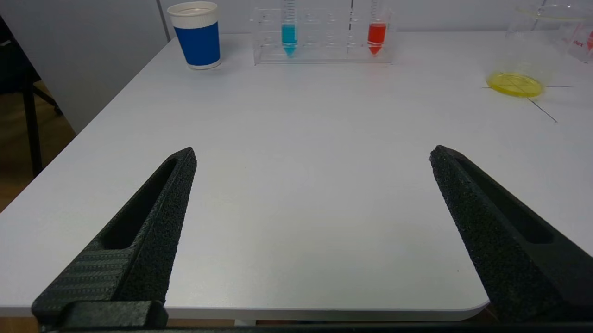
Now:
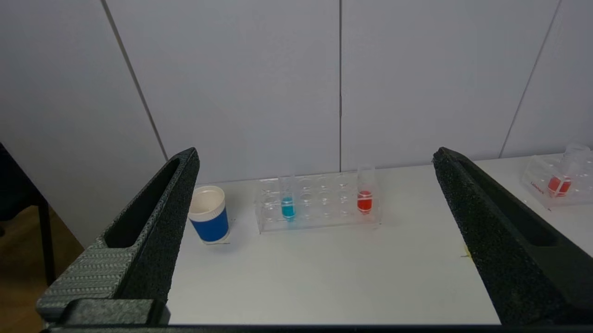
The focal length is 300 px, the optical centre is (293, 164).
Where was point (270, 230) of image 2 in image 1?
[267, 60]
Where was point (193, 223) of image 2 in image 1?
[179, 33]
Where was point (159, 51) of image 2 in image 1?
out of view
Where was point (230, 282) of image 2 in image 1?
[217, 94]
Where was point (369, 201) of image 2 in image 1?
[382, 30]
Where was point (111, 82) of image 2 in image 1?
out of view
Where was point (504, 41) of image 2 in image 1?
out of view
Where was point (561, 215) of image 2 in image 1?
out of view
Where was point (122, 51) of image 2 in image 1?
out of view
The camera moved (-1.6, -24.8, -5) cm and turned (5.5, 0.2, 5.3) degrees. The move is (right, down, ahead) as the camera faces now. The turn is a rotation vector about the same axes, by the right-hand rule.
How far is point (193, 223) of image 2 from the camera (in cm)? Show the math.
Match in image 1: (179, 33)
Lens distortion: small
Without the rotation = (179, 33) rotated by (-5.5, -0.2, -5.3) degrees = (172, 76)
Disparity in y = 76 - 223 = -147 px
Pixels from centre = 76 - 164 = -88 px
Depth = (focal length × move down - pixels from centre × move ahead) / disparity = (300 × (-24.8) - (-88) × (-5)) / (-147) = (-7440 - 440) / (-147) = -7880 / (-147) = 53.6 cm
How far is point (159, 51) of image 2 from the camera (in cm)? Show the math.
Match in image 1: out of view, so can't triangulate
Depth ≈ 55.9 cm
